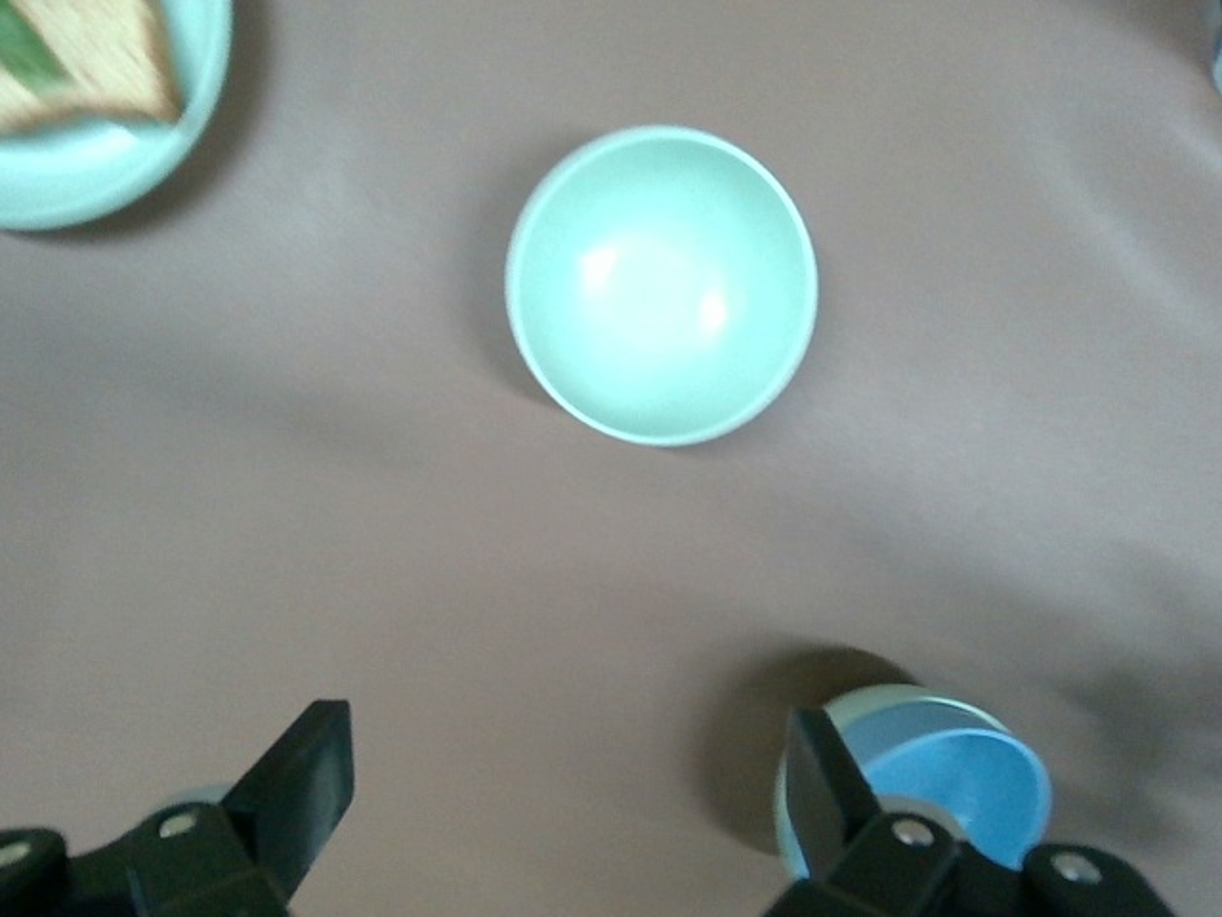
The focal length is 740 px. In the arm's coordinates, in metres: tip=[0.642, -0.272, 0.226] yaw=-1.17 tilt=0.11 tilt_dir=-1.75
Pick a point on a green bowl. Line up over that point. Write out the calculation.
Green bowl: pixel (890, 702)
Going straight down, the gripper lands at: (555, 520)
Offset right in the picture: about 0.165 m
Offset up in the picture: about -0.090 m
Picture right, in the arm's axes = (cos(yaw), sin(yaw)) = (cos(-1.17), sin(-1.17)) = (0.390, -0.921)
Picture up, in the arm's axes = (-sin(yaw), cos(yaw)) = (0.921, 0.390)
Move = offset right * picture right + offset up * picture up = 0.165 * (0.390, -0.921) + (-0.090) * (0.921, 0.390) = (-0.019, -0.187) m
New position = tip + move = (0.642, -0.272) + (-0.019, -0.187) = (0.623, -0.459) m
Length of the move = sqrt((-0.019)^2 + (-0.187)^2) = 0.188 m
Lined up before the move (within 0.02 m)? 0.188 >= 0.02, so no
